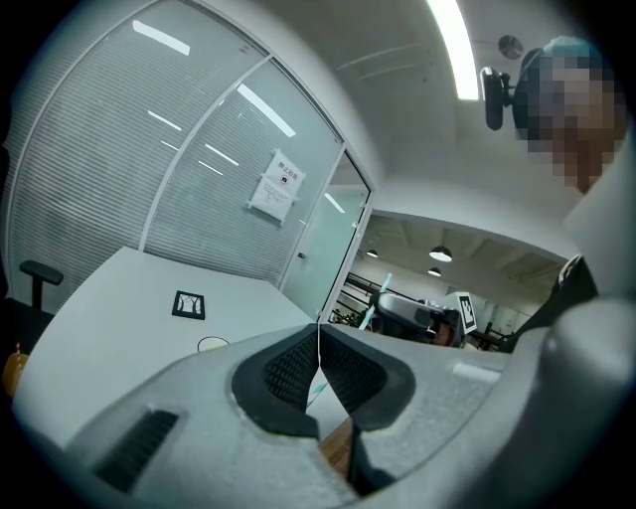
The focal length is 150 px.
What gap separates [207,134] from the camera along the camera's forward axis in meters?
0.619

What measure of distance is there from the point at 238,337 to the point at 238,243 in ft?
2.387

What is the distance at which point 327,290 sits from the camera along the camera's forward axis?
2.079 metres

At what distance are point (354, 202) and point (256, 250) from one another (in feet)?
4.907

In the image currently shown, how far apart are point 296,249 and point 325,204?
674 millimetres

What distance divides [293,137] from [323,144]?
347mm

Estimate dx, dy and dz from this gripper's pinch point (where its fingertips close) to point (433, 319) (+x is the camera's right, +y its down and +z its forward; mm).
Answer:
(160, 44, 68)

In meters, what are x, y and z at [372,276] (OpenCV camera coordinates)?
(2.108, 0.949, 5.722)

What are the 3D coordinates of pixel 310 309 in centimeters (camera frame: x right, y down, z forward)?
(-12.0, 81.4, 207.1)

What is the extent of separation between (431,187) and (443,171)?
1.232ft

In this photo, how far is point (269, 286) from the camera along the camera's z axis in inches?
42.11

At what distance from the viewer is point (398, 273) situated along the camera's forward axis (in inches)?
215.12

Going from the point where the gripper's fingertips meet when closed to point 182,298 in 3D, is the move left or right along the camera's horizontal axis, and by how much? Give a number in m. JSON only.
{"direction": "left", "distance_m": 0.515}

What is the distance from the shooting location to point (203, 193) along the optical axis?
2.397ft

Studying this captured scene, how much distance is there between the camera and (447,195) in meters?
1.596

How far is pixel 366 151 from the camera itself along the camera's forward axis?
170.1 centimetres

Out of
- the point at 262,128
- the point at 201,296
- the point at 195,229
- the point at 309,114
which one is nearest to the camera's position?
the point at 201,296

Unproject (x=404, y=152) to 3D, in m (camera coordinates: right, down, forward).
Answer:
(1.502, -1.756, 2.128)

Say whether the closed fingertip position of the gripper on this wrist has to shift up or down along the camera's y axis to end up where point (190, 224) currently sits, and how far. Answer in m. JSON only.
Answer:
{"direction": "up", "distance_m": 0.225}

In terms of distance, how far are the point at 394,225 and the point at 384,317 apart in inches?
208.05

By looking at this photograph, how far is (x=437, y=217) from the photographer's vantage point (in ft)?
5.322

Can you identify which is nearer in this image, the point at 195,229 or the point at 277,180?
the point at 195,229

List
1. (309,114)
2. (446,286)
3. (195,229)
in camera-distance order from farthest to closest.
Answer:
(446,286) → (309,114) → (195,229)

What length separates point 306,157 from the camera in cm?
115.8

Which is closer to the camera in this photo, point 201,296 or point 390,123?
point 201,296

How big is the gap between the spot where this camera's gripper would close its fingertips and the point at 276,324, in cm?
60.3

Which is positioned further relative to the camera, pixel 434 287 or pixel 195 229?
pixel 434 287
